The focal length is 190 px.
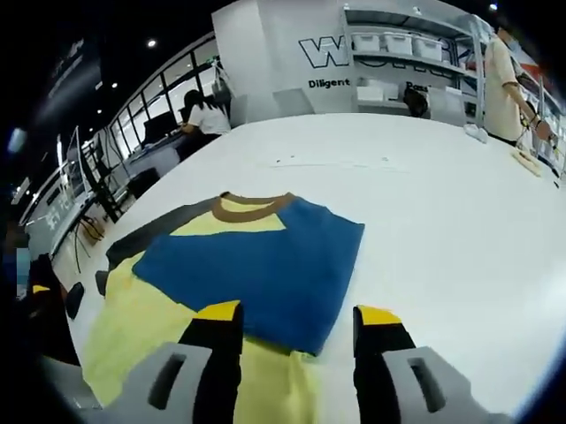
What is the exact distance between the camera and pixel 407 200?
0.763 feet

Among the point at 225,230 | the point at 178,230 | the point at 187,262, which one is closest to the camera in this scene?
the point at 187,262

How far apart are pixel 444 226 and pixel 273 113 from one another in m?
1.80

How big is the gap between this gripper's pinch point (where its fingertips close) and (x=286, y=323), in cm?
3.5

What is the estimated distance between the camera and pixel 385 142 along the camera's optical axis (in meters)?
0.41

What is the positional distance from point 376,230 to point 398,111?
1.99 metres

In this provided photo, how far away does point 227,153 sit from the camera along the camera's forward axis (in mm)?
552

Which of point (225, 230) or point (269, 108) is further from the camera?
point (269, 108)

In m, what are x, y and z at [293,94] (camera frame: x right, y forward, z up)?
(-0.005, 1.615, 1.319)

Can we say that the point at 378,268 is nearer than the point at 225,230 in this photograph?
Yes

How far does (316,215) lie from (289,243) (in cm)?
5.3

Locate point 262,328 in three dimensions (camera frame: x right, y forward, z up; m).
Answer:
(-0.027, 0.138, -0.090)

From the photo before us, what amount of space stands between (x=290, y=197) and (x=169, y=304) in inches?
8.57

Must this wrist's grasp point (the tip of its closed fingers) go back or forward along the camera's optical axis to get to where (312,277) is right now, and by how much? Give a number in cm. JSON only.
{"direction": "forward", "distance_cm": 4.0}

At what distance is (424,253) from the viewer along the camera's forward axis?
0.17 m

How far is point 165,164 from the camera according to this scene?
1730 mm

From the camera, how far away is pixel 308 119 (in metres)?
0.74

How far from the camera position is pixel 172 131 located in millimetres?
2172

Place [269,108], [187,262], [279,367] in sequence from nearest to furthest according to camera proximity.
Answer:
[279,367] → [187,262] → [269,108]

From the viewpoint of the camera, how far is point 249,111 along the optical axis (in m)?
1.63

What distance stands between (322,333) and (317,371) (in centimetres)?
3.2

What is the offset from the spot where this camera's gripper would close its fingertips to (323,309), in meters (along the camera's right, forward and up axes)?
(0.013, 0.015, -0.018)

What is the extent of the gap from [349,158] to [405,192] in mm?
150

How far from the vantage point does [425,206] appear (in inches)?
8.57

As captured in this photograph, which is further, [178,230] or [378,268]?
[178,230]

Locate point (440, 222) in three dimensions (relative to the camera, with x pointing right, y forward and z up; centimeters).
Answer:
(19.4, 19.0, 0.0)

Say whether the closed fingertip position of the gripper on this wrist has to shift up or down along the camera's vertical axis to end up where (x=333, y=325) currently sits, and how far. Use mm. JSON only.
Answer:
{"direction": "down", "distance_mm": 30}
